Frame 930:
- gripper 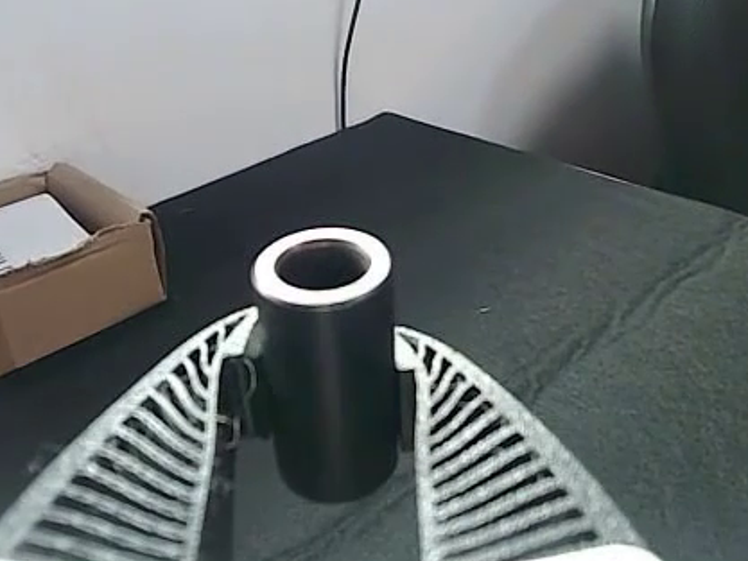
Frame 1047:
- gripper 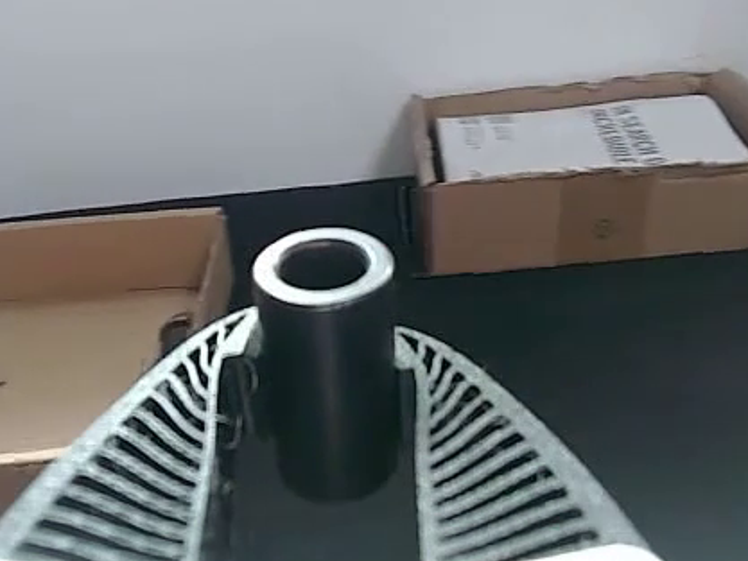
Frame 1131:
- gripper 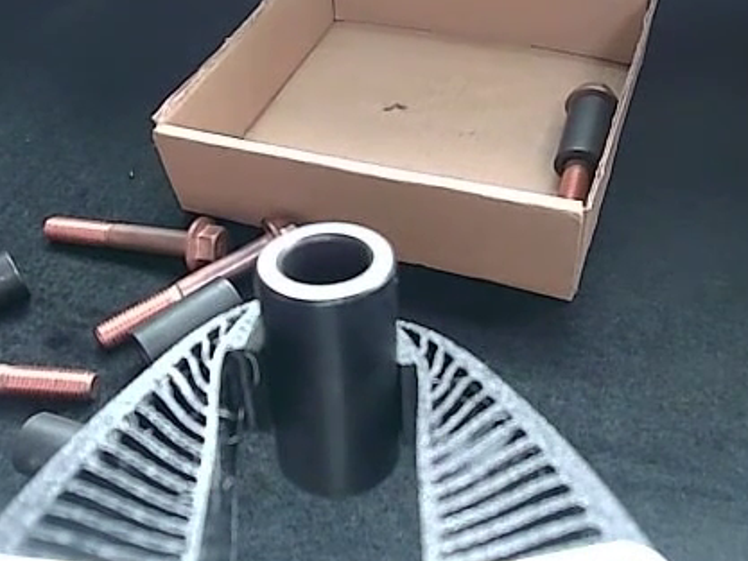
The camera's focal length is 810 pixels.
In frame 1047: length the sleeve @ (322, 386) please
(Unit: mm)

42 mm

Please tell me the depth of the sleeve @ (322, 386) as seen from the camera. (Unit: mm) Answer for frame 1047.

115 mm

